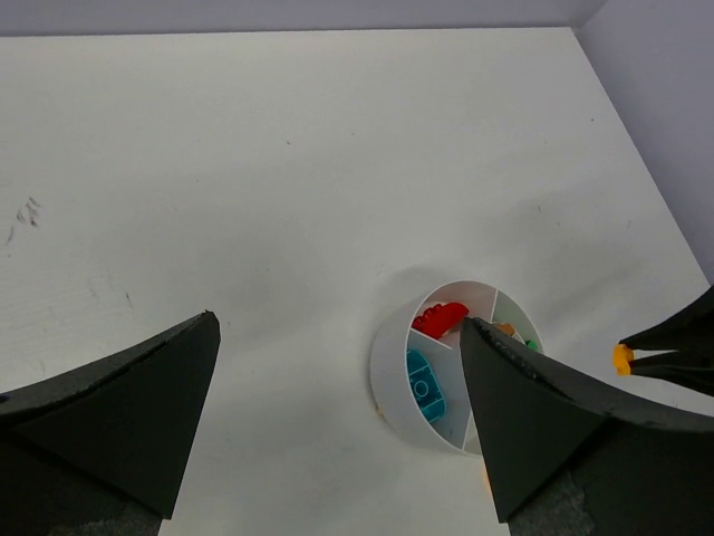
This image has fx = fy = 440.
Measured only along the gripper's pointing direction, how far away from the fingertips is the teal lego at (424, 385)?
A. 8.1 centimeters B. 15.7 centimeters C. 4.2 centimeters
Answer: A. 8.1 centimeters
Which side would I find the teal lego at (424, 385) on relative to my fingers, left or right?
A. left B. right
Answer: B. right
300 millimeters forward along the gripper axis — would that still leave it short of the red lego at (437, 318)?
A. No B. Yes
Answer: A. No
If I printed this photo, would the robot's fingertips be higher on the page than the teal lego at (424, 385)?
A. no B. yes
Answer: B. yes
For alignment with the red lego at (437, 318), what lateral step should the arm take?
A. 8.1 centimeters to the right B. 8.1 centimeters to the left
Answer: A. 8.1 centimeters to the right
